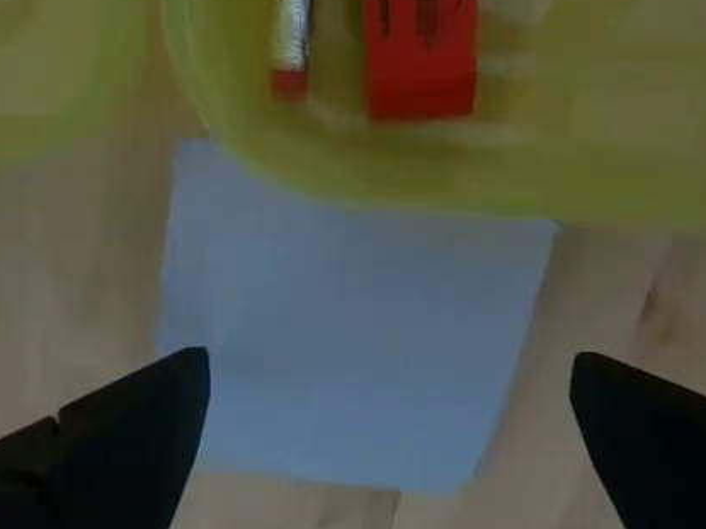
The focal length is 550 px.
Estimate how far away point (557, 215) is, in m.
0.112
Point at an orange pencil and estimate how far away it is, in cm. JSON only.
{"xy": [291, 36], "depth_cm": 9.7}
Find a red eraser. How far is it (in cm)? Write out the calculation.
Location: (422, 43)
Endpoints: (368, 47), (475, 47)
Span in the image = 475 − 368 = 107 px
True span ≈ 1.9 cm
Distance = focal length × true span ÷ span in the image = 550 × 1.9 ÷ 107 = 9.8 cm
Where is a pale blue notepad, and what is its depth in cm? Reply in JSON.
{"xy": [354, 342], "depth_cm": 12.1}
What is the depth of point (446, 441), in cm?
13.2
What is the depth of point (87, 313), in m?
0.117
